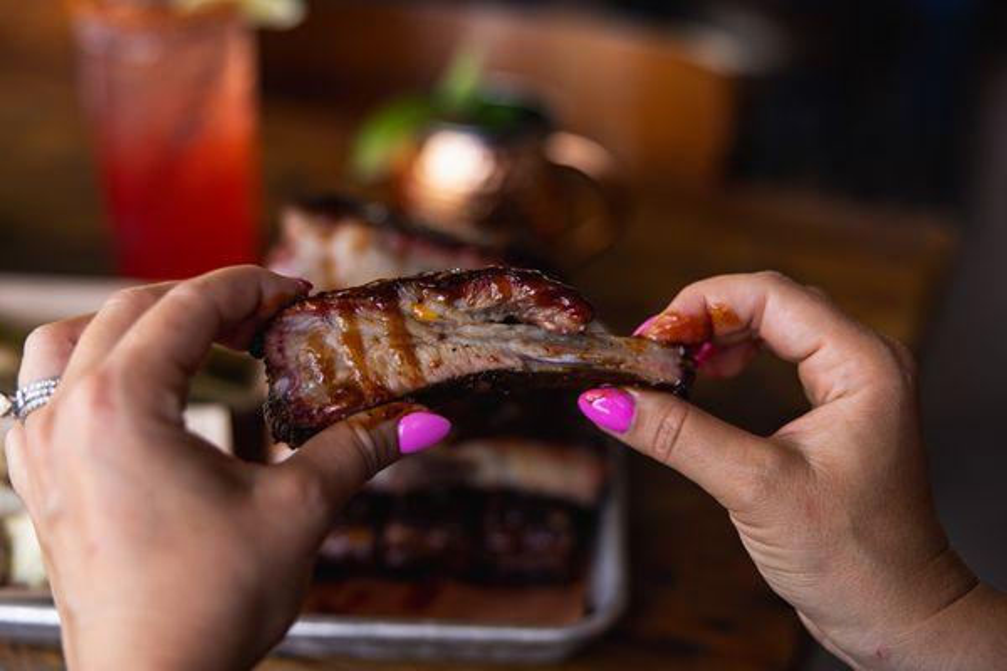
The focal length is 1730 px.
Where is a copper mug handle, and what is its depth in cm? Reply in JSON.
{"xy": [600, 192], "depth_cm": 100.9}
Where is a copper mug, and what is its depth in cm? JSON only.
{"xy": [514, 187], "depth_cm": 90.8}
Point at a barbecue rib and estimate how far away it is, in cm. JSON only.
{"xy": [445, 344], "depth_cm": 52.6}
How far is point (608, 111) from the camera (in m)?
1.228
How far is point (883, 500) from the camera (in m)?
0.522
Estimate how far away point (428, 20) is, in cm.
124.4
